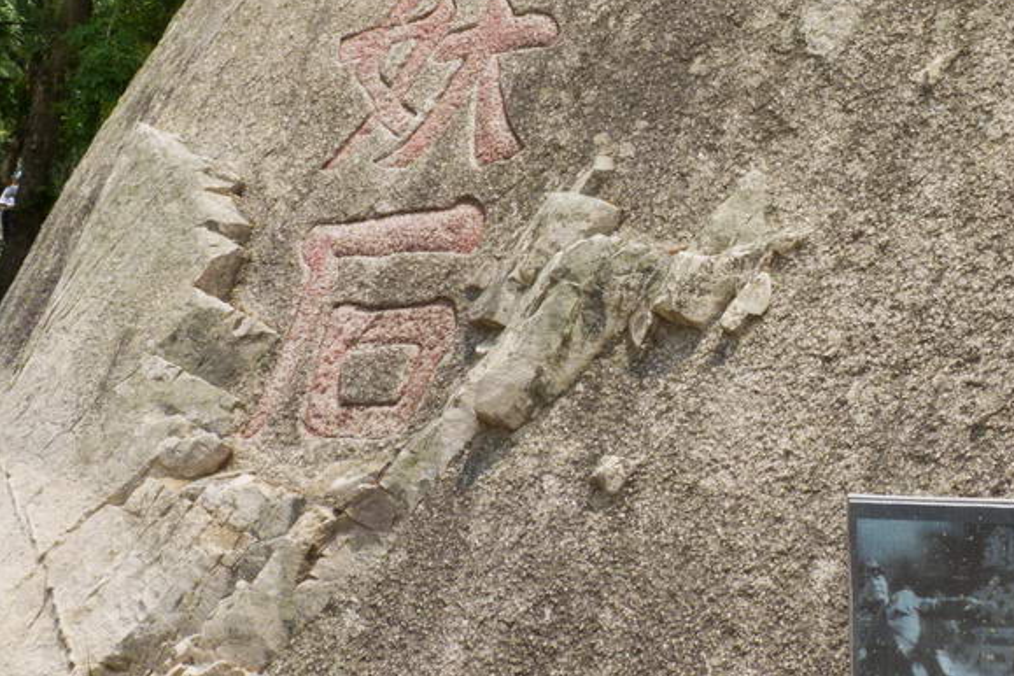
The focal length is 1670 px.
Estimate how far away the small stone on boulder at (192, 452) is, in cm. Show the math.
Edge pixels: (152, 468), (231, 447)
Physical size: about 22.6 cm
Size in the image = sqrt((231 - 152)^2 + (468 - 447)^2) = 82 px
Distance = focal length * physical size / size in the image = 1670 * 22.6 / 82 = 460.3 cm
